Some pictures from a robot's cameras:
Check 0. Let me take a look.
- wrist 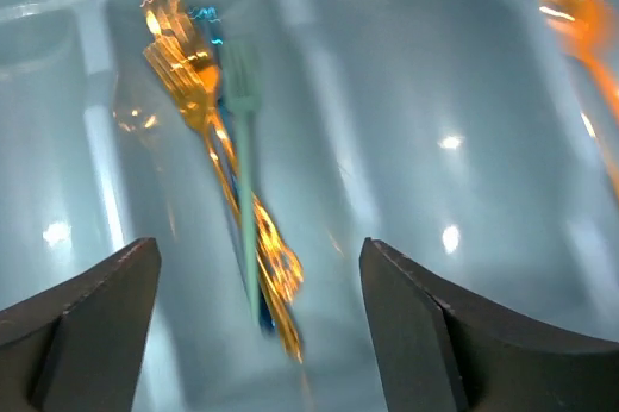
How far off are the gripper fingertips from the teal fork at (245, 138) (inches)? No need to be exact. about 7in
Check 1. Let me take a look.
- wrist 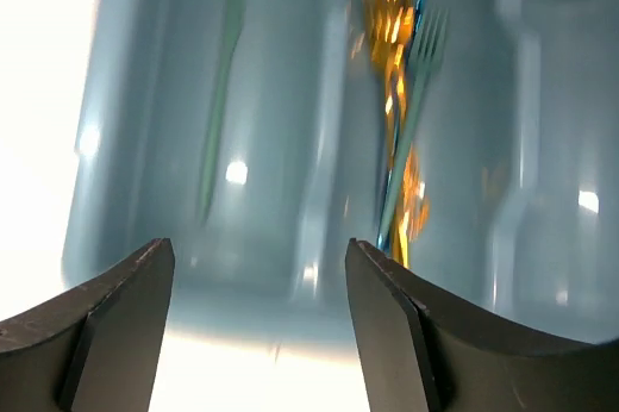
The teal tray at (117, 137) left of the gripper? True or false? true
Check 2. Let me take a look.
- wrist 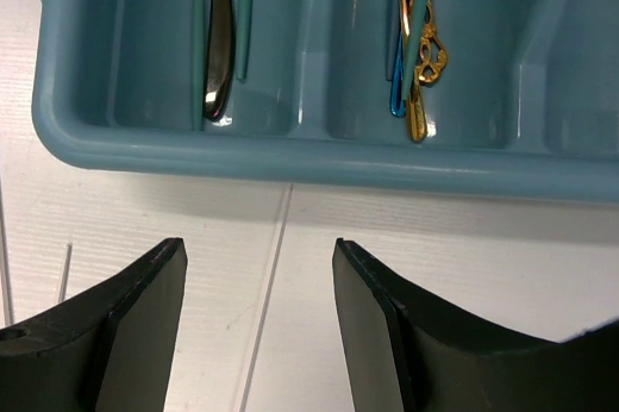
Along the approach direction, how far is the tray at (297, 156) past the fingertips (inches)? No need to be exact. about 3in
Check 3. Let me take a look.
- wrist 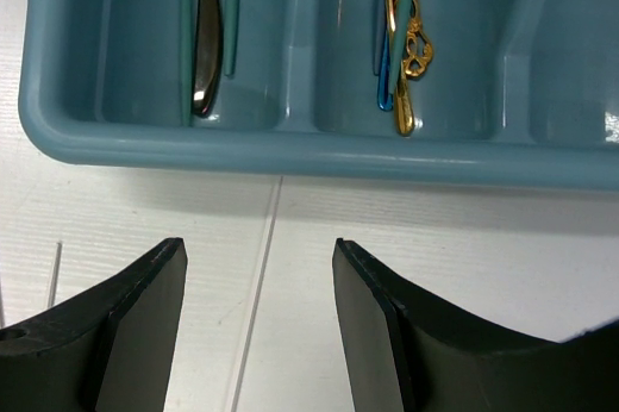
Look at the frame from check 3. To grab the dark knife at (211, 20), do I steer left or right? left
